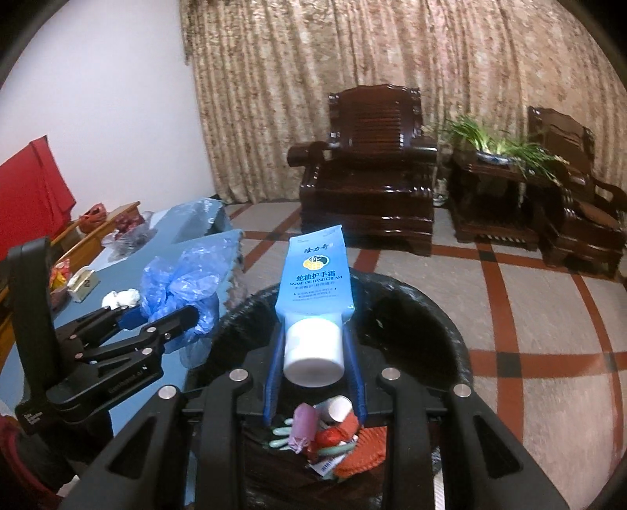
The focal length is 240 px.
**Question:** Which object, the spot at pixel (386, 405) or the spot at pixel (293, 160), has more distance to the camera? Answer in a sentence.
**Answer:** Between the spot at pixel (386, 405) and the spot at pixel (293, 160), the one lying at greater depth is the spot at pixel (293, 160).

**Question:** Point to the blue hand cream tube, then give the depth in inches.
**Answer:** (314, 279), 5.9 inches

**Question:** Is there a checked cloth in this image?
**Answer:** no

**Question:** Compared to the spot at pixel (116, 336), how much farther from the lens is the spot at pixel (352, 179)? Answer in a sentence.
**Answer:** The spot at pixel (352, 179) is more remote from the camera than the spot at pixel (116, 336) by 41.7 inches.

